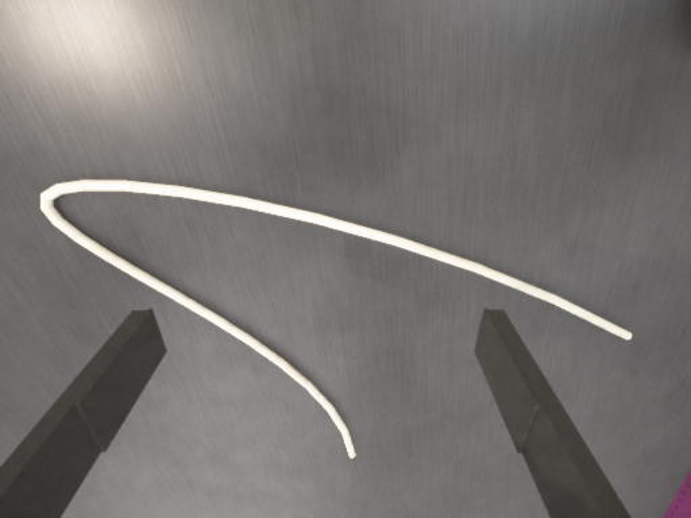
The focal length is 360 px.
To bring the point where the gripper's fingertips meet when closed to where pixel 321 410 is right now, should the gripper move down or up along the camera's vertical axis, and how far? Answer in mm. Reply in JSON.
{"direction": "down", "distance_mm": 97}

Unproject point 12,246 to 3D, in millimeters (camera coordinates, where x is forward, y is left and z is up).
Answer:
(211, 196, 8)

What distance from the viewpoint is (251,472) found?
0.32 meters

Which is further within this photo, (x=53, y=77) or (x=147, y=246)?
(x=147, y=246)

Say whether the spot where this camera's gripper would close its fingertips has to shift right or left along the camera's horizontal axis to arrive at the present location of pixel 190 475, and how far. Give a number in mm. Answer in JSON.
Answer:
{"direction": "left", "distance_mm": 131}

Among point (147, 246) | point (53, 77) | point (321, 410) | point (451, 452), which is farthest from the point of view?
point (451, 452)

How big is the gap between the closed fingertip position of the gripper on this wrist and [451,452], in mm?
262

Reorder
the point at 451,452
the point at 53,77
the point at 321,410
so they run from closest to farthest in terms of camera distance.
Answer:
the point at 53,77 → the point at 321,410 → the point at 451,452

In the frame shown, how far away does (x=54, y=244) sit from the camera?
0.692ft

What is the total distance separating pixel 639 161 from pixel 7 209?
1.147 ft

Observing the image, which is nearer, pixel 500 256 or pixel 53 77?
pixel 53 77

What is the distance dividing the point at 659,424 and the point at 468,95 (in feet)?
1.06

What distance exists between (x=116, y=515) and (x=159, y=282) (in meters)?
0.29

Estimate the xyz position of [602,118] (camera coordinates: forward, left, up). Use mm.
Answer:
(183, -132, 72)

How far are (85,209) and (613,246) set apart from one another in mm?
311

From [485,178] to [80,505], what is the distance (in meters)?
0.46

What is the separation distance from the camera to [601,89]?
0.18 meters

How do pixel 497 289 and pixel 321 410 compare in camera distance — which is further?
pixel 321 410

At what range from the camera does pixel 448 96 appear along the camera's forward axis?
17.7 centimetres

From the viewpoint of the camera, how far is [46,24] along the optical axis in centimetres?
15.9

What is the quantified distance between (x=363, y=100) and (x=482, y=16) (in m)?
0.06

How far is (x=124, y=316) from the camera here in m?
0.24

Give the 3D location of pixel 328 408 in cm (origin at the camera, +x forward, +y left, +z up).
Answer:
(27.5, 1.3, -11.5)

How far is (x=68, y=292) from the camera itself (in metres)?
0.23

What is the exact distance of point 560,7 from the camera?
160 millimetres

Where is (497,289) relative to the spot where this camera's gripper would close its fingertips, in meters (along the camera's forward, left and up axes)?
(0.111, -0.108, 0.004)

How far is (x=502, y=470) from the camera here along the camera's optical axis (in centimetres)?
32.8
